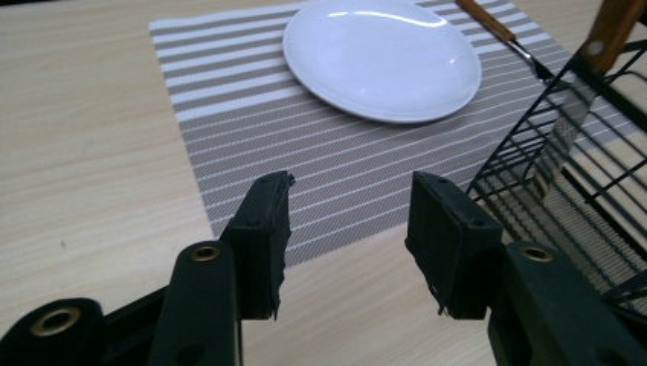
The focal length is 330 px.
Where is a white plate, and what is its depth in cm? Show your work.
Position in the image: (383, 58)
Edges: (287, 61), (478, 61)
Size in the image = 478 - 287 = 191 px
Actual size: about 19.6 cm
Depth = focal length * actual size / size in the image = 330 * 19.6 / 191 = 33.9 cm
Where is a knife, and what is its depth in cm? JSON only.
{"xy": [490, 23], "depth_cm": 40.2}
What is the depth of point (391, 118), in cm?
28.4
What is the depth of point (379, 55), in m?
0.35
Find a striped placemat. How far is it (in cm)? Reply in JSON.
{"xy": [260, 128], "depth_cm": 28.4}
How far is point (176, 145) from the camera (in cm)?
26.7
